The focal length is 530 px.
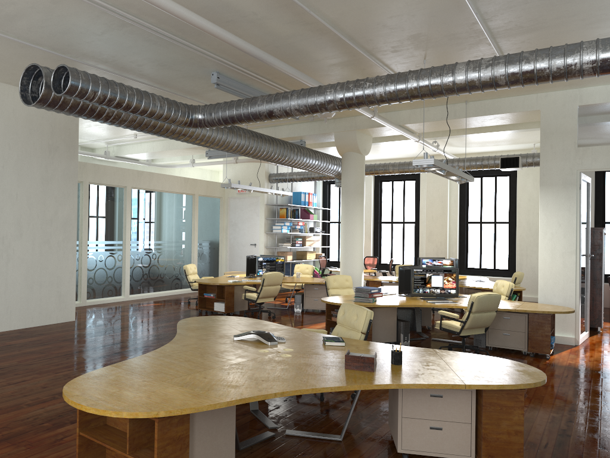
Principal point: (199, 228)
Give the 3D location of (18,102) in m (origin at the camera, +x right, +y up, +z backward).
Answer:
(-3.32, 2.31, -9.67)

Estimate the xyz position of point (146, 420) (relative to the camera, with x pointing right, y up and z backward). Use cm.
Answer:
(-36, -128, -354)

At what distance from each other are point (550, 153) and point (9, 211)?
31.9 ft

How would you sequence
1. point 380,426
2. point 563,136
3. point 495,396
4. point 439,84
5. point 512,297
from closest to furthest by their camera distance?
point 495,396 < point 380,426 < point 439,84 < point 563,136 < point 512,297

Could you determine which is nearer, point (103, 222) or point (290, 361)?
point (290, 361)

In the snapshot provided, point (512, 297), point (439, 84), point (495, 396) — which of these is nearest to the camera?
point (495, 396)

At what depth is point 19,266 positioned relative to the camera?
9.72 metres

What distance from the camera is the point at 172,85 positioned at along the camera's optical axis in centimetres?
941

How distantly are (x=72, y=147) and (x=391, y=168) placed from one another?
821 cm

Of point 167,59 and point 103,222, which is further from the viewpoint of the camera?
point 103,222

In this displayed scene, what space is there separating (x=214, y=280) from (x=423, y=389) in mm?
8048

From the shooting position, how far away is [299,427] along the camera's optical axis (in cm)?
500

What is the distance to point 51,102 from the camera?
6.46 metres

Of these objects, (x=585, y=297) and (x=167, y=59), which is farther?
(x=585, y=297)

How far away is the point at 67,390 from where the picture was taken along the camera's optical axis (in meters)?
3.58

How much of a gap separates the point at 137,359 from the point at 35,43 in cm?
505

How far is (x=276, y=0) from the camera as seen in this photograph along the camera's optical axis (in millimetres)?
5927

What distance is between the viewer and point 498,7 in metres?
6.00

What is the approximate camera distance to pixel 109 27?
679 cm

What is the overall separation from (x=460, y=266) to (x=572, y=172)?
8054 mm

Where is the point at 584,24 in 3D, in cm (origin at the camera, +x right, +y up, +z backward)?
(468, 249, -642)

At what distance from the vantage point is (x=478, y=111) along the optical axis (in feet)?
33.1

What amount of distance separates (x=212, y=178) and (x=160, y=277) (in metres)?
7.77
